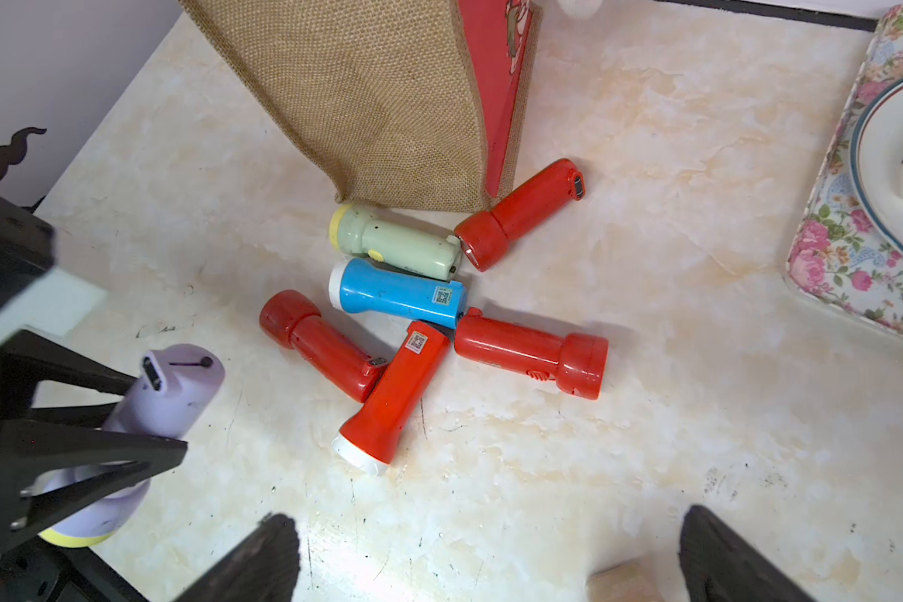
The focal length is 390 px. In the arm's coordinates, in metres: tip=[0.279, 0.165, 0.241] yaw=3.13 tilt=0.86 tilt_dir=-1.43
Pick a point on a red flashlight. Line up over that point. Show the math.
Red flashlight: at (570, 359)
Going straight down, the gripper lands at: (540, 497)
Offset right in the image ≈ 0.028 m
Offset up in the image ≈ 0.089 m
Image right, in the arm's axes = (cos(yaw), sin(yaw)) = (cos(3.13), sin(3.13)) = (-1.000, 0.012)
Image up, in the arm's axes = (-sin(yaw), cos(yaw)) = (-0.012, -1.000)
Move = offset right × image right + offset up × image up = 0.028 × (-1.000, 0.012) + 0.089 × (-0.012, -1.000) = (-0.029, -0.089) m
Goal = tip + move = (0.279, 0.165) + (-0.029, -0.089) = (0.250, 0.076) m
Length of the move = √((-0.029)² + (-0.089)²) = 0.094 m
Lined up before moving (within 0.02 m)? 0.094 ≥ 0.02, so no
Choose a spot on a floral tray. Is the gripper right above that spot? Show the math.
Floral tray: at (847, 269)
Going straight down, the gripper lands at: (540, 497)
Offset right in the image ≈ 0.252 m
Offset up in the image ≈ 0.159 m
Image right, in the arm's axes = (cos(yaw), sin(yaw)) = (cos(3.13), sin(3.13)) = (-1.000, 0.012)
Image up, in the arm's axes = (-sin(yaw), cos(yaw)) = (-0.012, -1.000)
Move = offset right × image right + offset up × image up = 0.252 × (-1.000, 0.012) + 0.159 × (-0.012, -1.000) = (-0.254, -0.156) m
Goal = tip + move = (0.279, 0.165) + (-0.254, -0.156) = (0.025, 0.009) m
Length of the move = √((-0.254)² + (-0.156)²) = 0.298 m
Lined up (within 0.02 m)? 0.298 ≥ 0.02, so no
